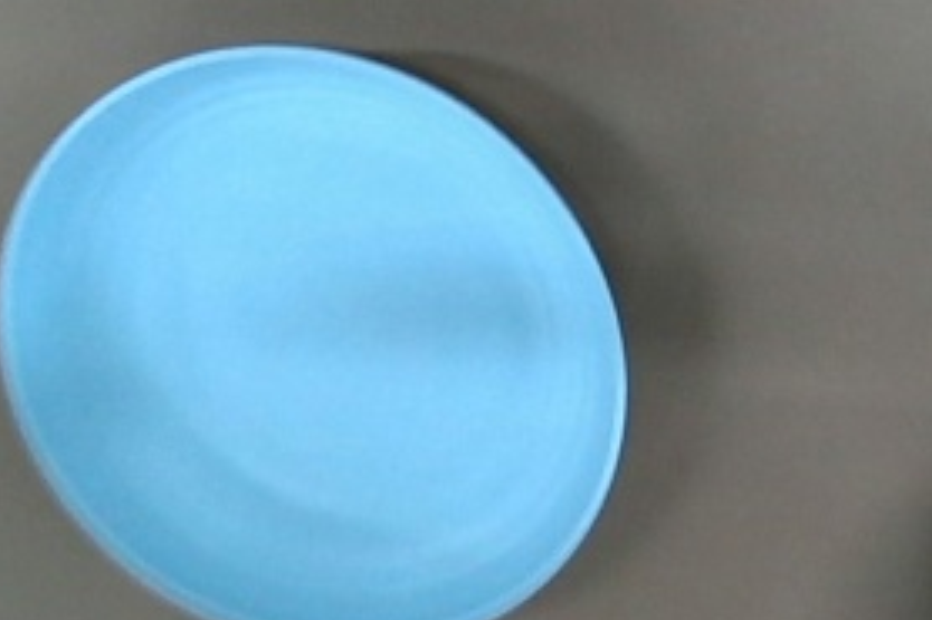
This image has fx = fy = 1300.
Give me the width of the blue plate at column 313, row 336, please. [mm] 199 millimeters
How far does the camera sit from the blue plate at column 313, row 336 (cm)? 42.3 centimeters
